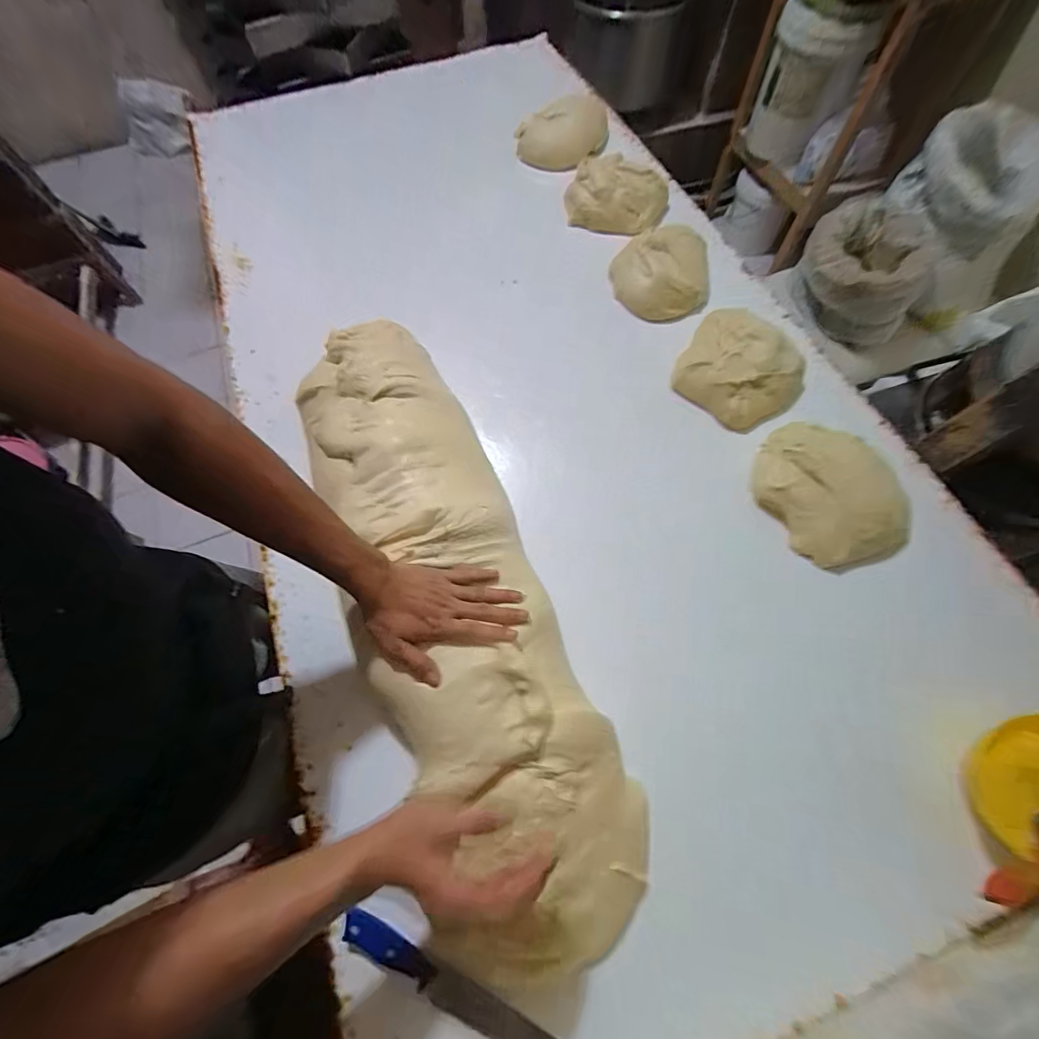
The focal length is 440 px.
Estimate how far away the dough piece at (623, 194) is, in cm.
91.5
